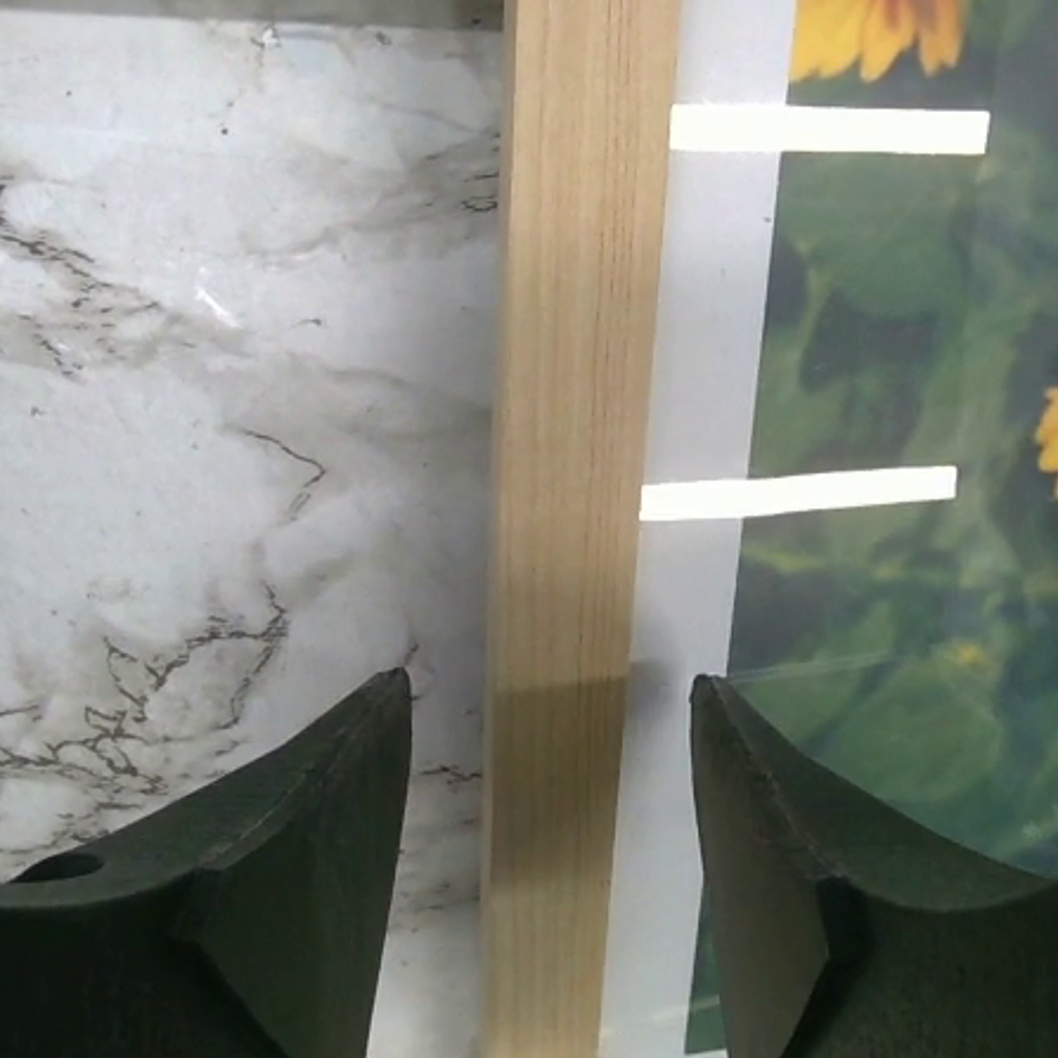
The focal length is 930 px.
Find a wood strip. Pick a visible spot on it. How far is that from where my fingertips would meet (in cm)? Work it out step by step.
Where the fingertips would meet: at (550, 697), depth ≈ 14.9 cm
Wood strip: at (592, 60), depth ≈ 13.4 cm
Ahead = object depth − fingertip depth = 13.4 − 14.9 = -1.5 cm
Right of the fingertips ≈ 0.7 cm
Down from the fingertips ≈ -9.4 cm
Total distance = √(ahead² + right² + down²) = √((-1.5)² + 0.7² + (-9.4)²) = 9.5 cm
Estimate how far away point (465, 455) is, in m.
0.16
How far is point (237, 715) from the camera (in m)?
0.17
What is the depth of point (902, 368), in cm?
16.3
